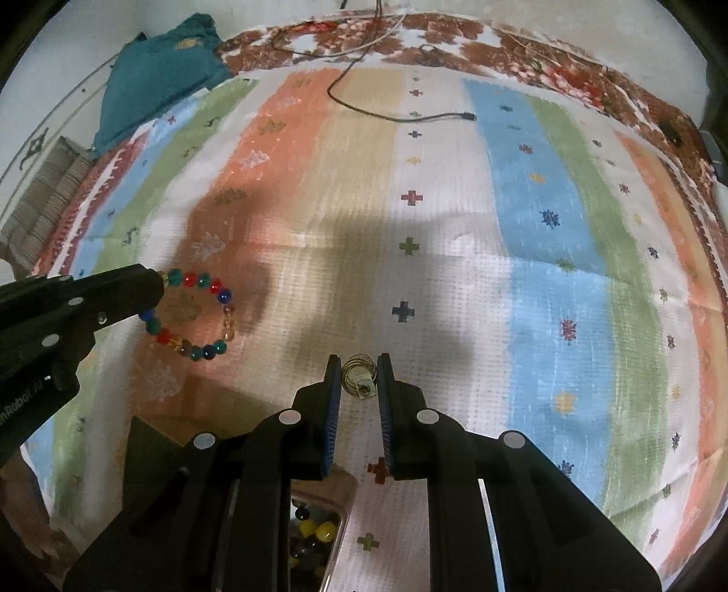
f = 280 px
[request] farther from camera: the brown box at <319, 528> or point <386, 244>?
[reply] point <386, 244>
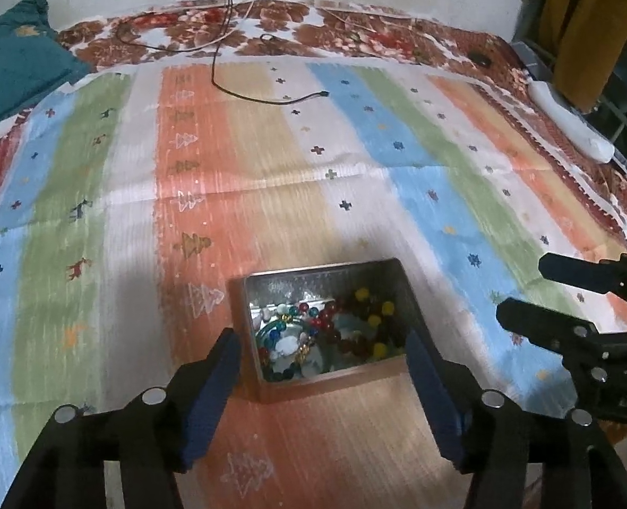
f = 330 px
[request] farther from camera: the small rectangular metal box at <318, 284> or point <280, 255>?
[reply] point <280, 255>
